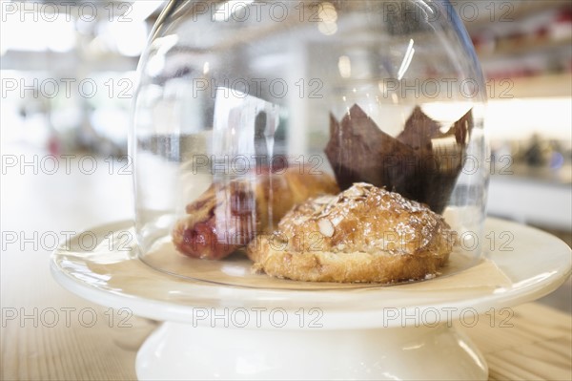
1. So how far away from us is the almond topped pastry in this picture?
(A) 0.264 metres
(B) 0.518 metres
(B)
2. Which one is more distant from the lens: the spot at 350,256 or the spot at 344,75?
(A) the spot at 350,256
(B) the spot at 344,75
(B)
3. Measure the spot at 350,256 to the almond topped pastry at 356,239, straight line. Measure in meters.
0.012 metres
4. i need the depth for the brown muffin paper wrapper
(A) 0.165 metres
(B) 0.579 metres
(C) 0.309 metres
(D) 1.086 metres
(B)
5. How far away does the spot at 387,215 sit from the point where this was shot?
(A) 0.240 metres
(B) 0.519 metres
(B)
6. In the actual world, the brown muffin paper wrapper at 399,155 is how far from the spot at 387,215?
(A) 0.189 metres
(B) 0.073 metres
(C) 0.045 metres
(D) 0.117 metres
(B)
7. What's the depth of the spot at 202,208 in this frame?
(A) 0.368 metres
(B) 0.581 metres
(B)
